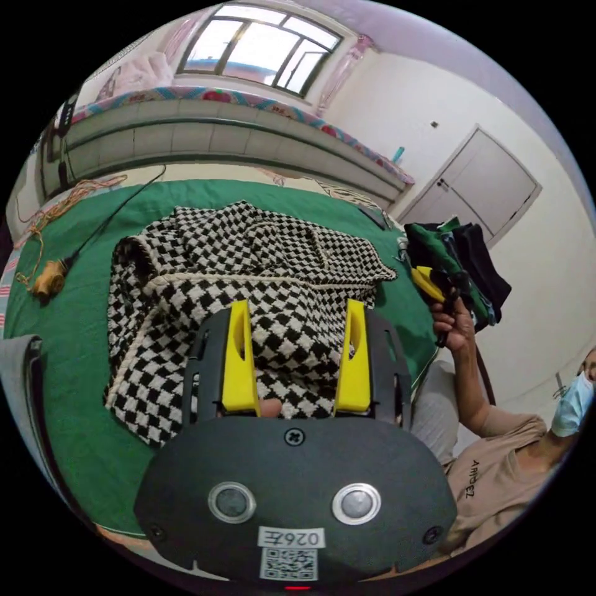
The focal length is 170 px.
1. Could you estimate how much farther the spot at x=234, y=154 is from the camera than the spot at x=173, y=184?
I'd say 49.7 centimeters.
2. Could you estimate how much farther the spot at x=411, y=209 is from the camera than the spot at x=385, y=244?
I'd say 129.8 centimeters.
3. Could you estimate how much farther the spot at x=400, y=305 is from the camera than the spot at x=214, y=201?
I'd say 11.2 centimeters.
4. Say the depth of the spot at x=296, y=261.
I'd say 41.3 centimeters.
